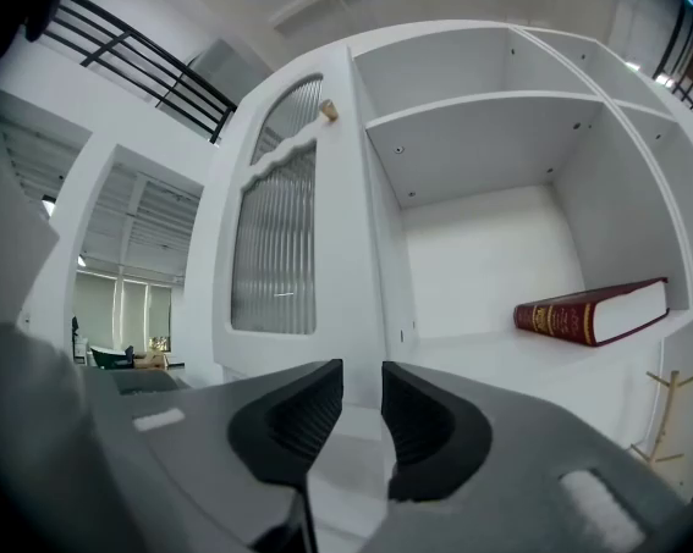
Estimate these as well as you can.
Out of the door at 276,234 and pixel 350,371, which one is the farther away?
Answer: door at 276,234
Out of pixel 229,288 and pixel 449,194, which one is the farther away?
Answer: pixel 449,194
Out of pixel 334,233 and pixel 254,171, which one is the farther away?
Answer: pixel 254,171
